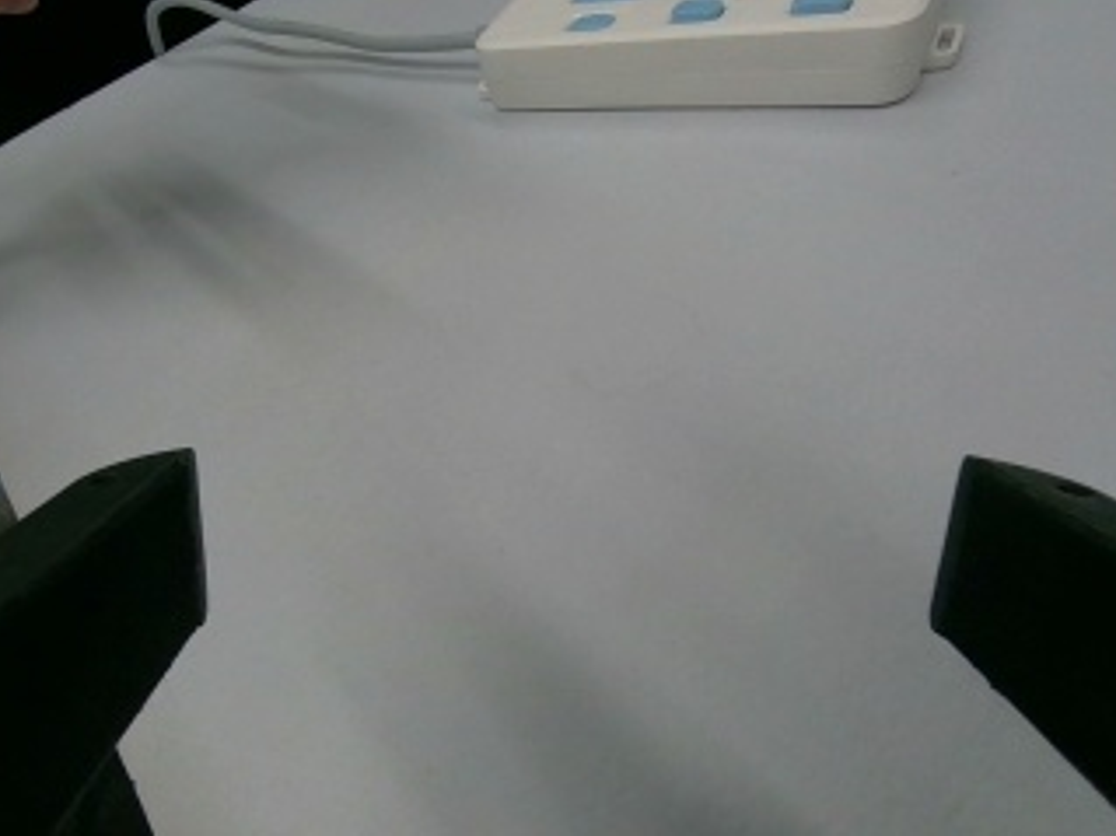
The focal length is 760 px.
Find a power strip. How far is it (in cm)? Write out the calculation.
Pixel: (578, 54)
Edges: (481, 52), (956, 52)
Apparent size = 956 − 481 = 475 px
Physical size ≈ 16.9 cm
Depth = focal length × physical size / apparent size = 760 × 16.9 / 475 = 27.0 cm
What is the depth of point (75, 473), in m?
0.254
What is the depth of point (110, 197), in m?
0.398
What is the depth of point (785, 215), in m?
0.230
